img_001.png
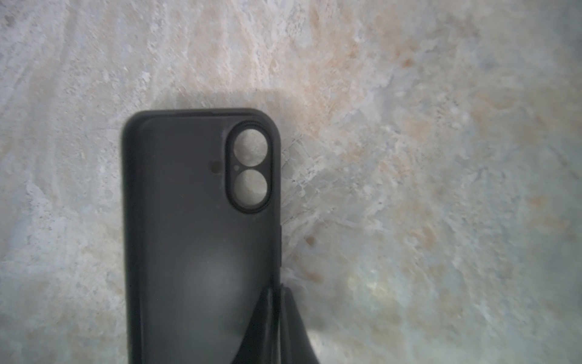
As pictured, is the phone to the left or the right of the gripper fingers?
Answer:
left
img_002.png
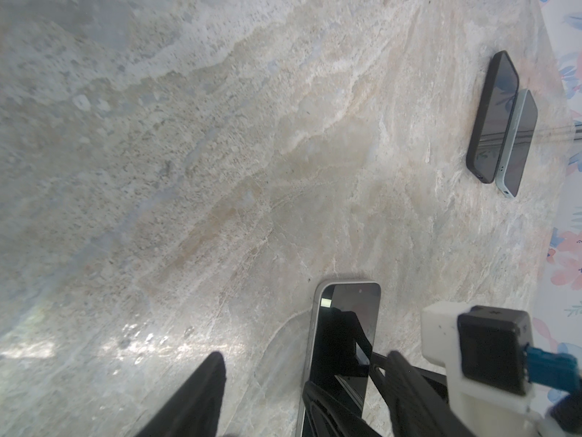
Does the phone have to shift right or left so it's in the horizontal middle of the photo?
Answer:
left
